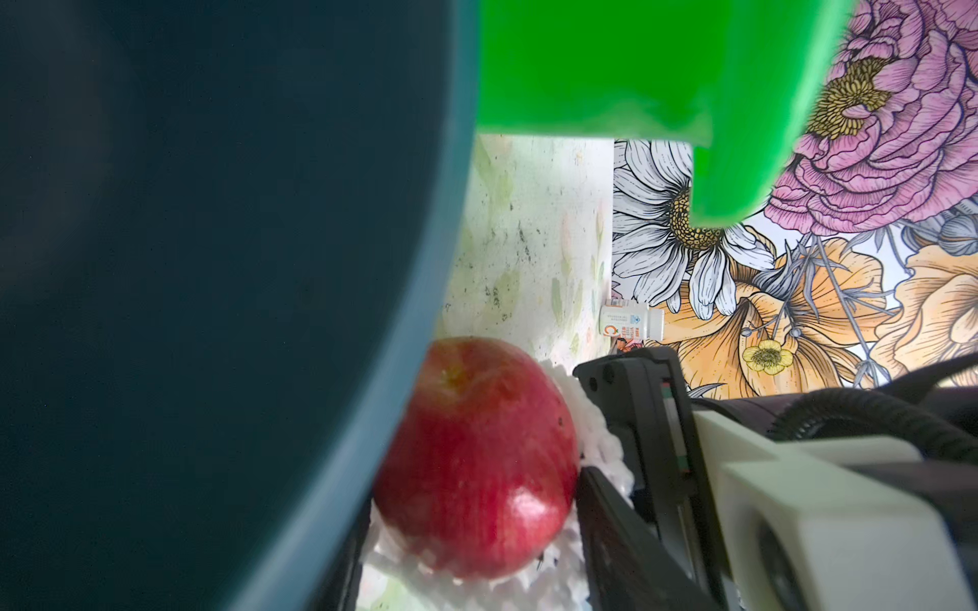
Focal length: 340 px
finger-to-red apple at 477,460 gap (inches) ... 0.7
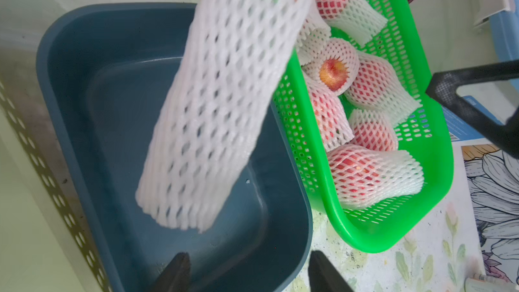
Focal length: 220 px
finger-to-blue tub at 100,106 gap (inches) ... 7.5
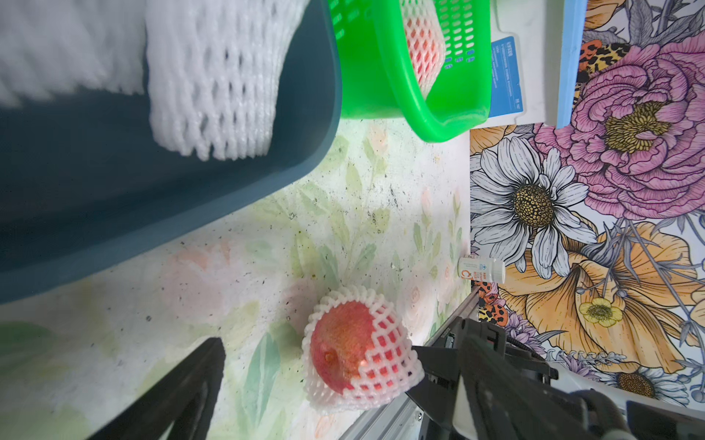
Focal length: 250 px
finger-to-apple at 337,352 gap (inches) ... 2.9
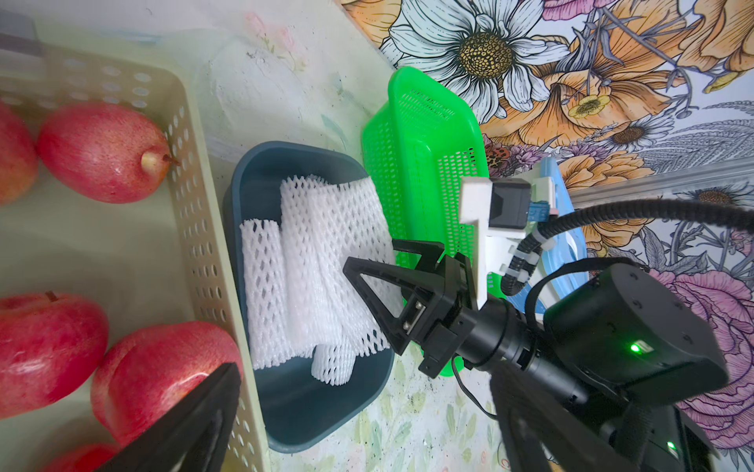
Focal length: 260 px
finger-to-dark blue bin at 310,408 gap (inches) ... 8.1
